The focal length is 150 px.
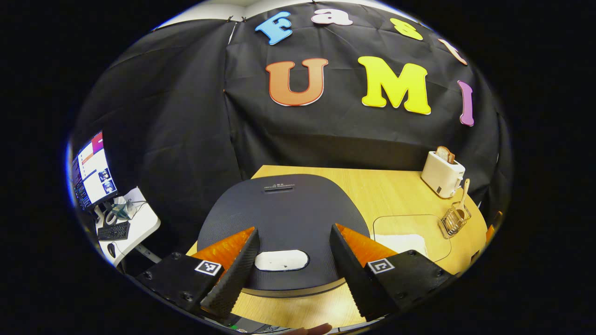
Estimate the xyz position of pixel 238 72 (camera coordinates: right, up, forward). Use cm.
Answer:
(-32.5, 60.6, 60.6)

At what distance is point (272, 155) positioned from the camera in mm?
806

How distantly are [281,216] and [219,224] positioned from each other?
0.087m

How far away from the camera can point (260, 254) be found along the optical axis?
12.4cm

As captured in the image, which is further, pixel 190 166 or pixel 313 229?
pixel 190 166

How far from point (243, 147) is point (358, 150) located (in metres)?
0.624

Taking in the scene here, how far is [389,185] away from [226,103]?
3.077 feet

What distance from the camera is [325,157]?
28.20 inches

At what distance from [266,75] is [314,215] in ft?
2.508

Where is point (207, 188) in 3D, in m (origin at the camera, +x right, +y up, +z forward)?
(-0.519, -0.130, 0.740)

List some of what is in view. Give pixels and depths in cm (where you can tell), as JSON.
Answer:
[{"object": "rice cooker", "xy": [279, 214], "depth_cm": 18.5}, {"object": "monitor", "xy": [91, 169]}, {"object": "white button", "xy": [281, 260], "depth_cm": 11.8}]

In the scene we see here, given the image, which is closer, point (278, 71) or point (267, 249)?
point (267, 249)

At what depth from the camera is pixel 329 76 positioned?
52.4 cm

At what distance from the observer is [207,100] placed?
2.012ft

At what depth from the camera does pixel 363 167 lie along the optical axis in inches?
27.06

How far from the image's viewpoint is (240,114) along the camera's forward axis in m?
0.718

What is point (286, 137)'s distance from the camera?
27.93 inches

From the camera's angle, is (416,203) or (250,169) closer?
(416,203)
